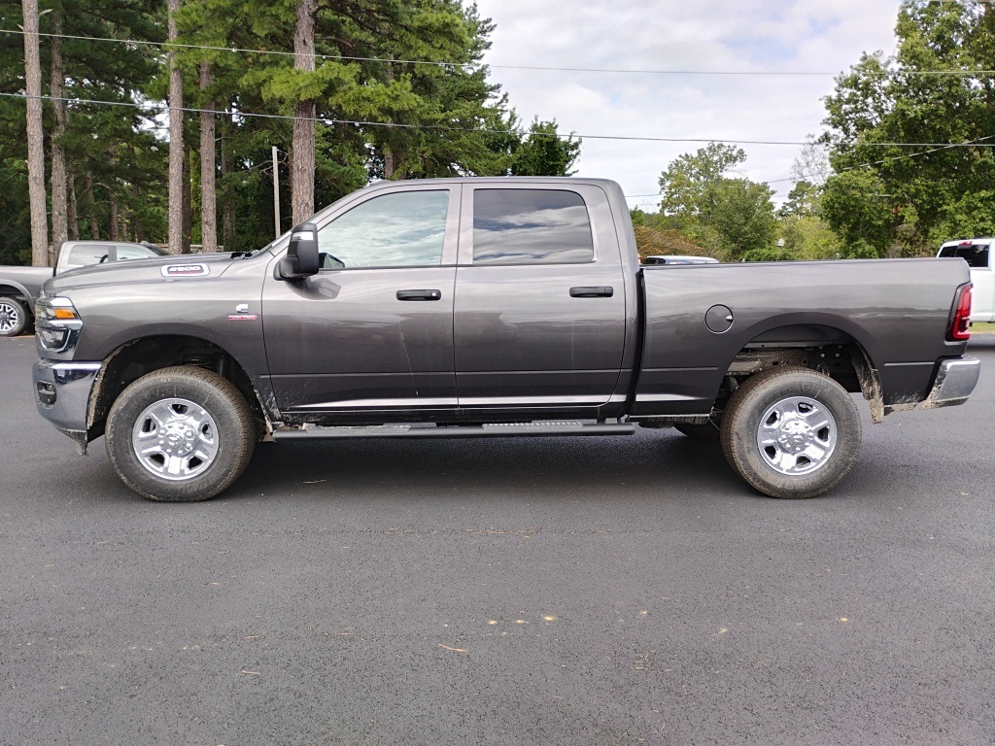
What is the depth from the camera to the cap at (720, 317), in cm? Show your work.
Edges: (719, 304), (719, 333)
Actual span parallel to the image plane ≈ 18.0 cm
Span in pixels = 333 − 304 = 29 px
Focal length ≈ 800 px
Depth = focal length × actual span ÷ span in pixels = 800 × 18.0 ÷ 29 = 496.6 cm
